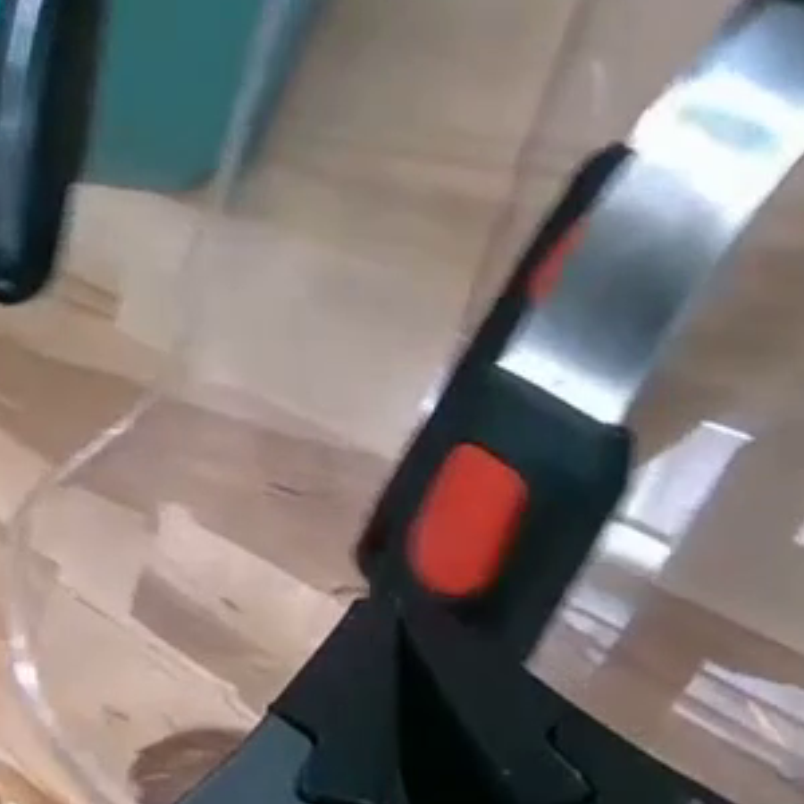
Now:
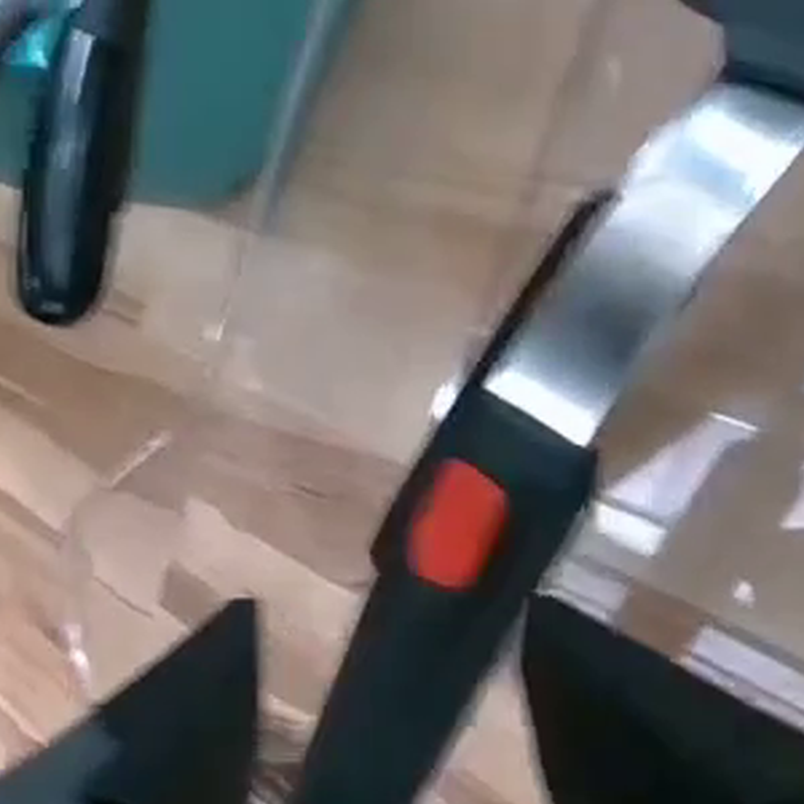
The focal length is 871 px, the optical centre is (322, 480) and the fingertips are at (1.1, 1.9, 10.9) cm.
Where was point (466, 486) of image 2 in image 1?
[479, 475]
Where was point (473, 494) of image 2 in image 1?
[487, 485]
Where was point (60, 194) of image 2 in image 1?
[8, 161]
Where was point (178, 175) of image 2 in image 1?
[140, 159]
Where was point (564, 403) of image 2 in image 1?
[587, 379]
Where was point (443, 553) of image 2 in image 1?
[450, 552]
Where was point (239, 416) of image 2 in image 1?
[210, 410]
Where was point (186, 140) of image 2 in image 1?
[148, 121]
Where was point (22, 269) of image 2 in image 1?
out of view
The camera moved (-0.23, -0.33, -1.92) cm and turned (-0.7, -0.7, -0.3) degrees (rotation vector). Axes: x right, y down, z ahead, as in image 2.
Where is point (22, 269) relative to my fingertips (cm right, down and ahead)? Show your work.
In image 1: out of view, so can't triangulate
Depth ~ 19.0 cm
Right of the camera = (x - centre x) * depth / focal length = (22 - 322) * 19.0 / 871 = -6.5 cm
Down from the camera = (y - centre y) * depth / focal length = (269 - 480) * 19.0 / 871 = -4.6 cm
Offset = (right, down, depth) - fingertips = (-6.5, -4.6, 19.0) - (1.1, 1.9, 10.9) = (-7.6, -6.5, 8.1) cm
Is that point where the fingertips would close? no
